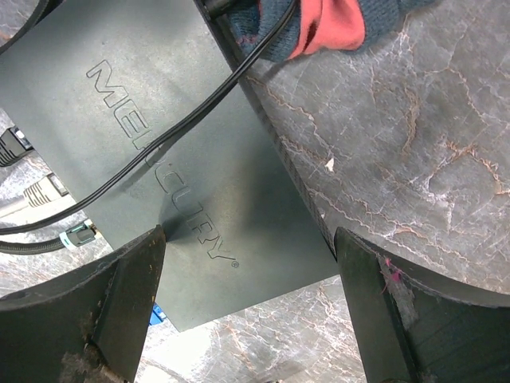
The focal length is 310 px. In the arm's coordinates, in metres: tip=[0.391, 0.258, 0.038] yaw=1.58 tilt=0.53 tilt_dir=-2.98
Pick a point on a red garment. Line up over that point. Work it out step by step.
Red garment: pixel (331, 23)
Spot straight below the gripper: (249, 235)
Error right in the picture ~ 0.031 m
Error up in the picture ~ 0.089 m
Picture right, in the arm's axes = (cos(yaw), sin(yaw)) = (cos(1.58), sin(1.58)) = (-0.009, 1.000)
Picture up, in the arm's axes = (-sin(yaw), cos(yaw)) = (-1.000, -0.009)
Move = error right * picture right + error up * picture up = 0.031 * (-0.009, 1.000) + 0.089 * (-1.000, -0.009) = (-0.089, 0.030) m
Target = tip + move = (0.391, 0.258) + (-0.089, 0.030) = (0.302, 0.288) m
Distance to move = sqrt((-0.089)**2 + 0.030**2) = 0.094 m
Lined up before moving (within 0.02 m)? 0.094 >= 0.02, so no
